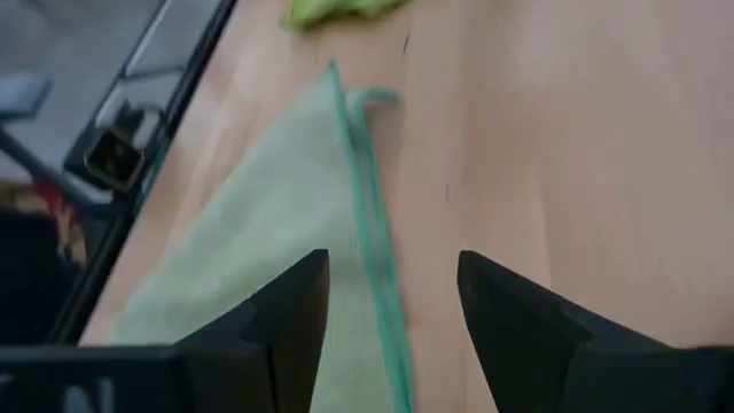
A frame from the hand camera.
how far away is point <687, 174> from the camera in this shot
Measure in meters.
Looks like 0.21 meters.

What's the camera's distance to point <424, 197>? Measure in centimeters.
26 centimeters from the camera.

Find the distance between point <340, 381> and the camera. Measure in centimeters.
That's 21 centimeters.

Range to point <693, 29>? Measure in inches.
10 inches.

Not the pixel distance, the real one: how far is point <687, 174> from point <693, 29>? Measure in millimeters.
122 millimeters

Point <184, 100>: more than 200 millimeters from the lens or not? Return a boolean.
true

